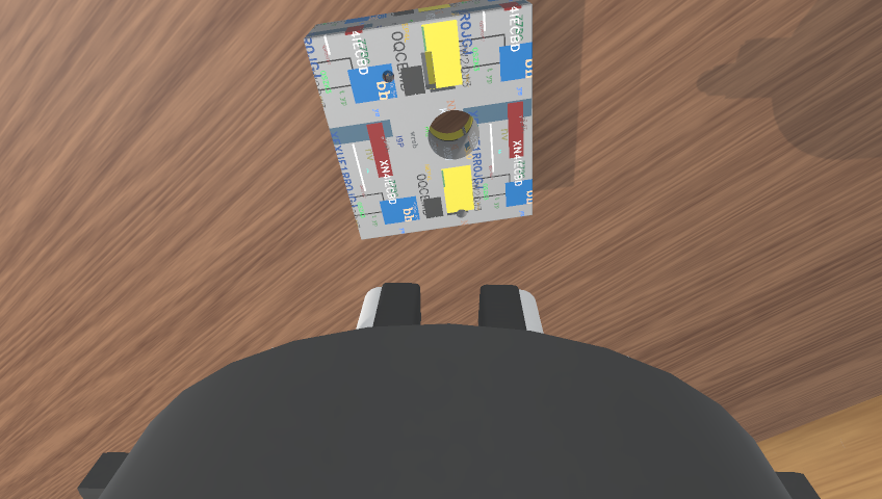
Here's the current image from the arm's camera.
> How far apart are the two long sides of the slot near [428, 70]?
0.2 inches
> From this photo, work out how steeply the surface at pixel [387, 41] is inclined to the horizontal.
0°
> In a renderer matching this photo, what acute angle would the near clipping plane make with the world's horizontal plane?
37°
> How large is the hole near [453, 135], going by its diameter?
0.9 inches
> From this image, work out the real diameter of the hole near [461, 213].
0.2 inches
